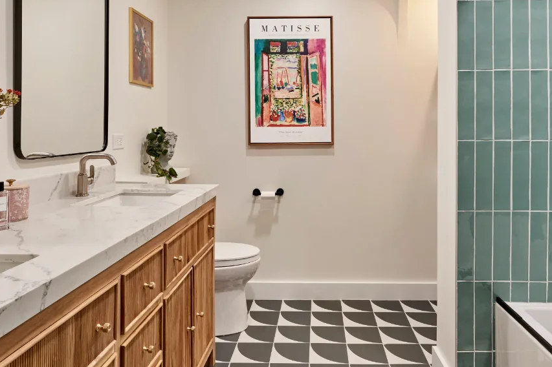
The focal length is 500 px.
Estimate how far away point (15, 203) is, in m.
1.608
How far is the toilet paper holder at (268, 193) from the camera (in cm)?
351.6
